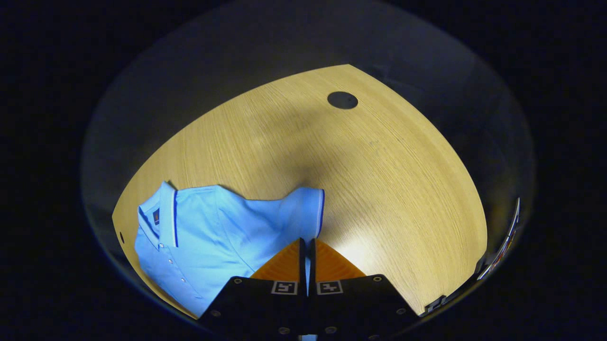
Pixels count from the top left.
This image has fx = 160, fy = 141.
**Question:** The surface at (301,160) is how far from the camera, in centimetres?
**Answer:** About 20.2 centimetres.

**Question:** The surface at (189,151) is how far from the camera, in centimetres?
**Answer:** About 22.5 centimetres.

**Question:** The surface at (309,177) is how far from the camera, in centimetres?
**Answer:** About 19.3 centimetres.

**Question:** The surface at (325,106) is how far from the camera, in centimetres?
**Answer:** About 23.6 centimetres.

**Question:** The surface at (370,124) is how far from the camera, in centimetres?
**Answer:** About 21.8 centimetres.

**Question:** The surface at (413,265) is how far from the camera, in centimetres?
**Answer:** About 13.4 centimetres.

